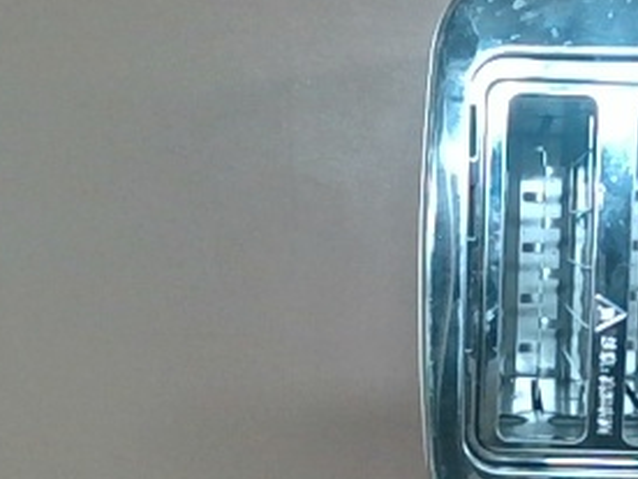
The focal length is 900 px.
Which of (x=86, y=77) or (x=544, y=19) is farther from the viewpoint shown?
(x=86, y=77)

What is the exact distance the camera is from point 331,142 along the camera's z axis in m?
0.555

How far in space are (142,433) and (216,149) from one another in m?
0.183

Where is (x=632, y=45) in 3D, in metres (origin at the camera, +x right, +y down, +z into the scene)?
(0.121, -0.075, 0.340)

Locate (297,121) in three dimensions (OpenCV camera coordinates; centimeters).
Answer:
(-1.1, -6.9, 55.9)

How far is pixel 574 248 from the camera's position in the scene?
1.358 ft

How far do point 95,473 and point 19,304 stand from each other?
11.5cm

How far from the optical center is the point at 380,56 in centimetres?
54.9

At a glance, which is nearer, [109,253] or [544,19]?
[544,19]

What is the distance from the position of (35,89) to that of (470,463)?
37.1cm

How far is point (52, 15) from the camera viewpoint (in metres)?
0.587

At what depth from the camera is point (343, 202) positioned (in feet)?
1.816

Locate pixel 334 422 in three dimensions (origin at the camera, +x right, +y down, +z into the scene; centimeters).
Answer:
(1.0, 11.4, 55.6)

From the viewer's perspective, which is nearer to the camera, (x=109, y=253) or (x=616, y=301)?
(x=616, y=301)

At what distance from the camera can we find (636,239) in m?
0.344

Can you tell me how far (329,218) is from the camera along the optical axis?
1.822 ft

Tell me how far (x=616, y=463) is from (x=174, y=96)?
1.153ft

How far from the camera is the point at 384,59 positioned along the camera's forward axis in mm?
548

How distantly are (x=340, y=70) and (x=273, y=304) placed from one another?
146 millimetres

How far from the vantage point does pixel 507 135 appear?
35.8cm

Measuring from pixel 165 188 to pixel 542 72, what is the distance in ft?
0.948
